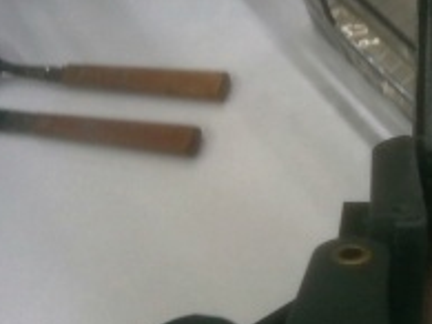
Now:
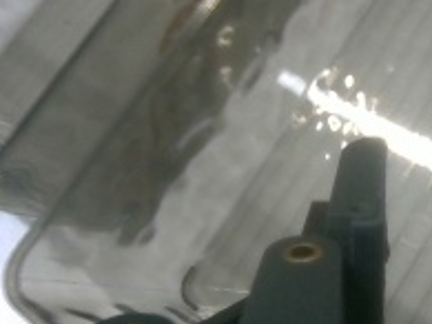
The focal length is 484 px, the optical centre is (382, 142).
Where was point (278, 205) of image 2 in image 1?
out of view
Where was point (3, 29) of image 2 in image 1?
out of view
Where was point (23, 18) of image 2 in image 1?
out of view
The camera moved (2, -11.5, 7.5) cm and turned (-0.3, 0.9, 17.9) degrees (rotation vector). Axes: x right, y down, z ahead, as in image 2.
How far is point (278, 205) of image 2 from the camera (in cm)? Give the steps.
Match in image 1: out of view, so can't triangulate
Depth ≈ 20.0 cm
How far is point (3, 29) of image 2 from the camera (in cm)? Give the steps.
Match in image 1: out of view, so can't triangulate
Depth ≈ 26.4 cm
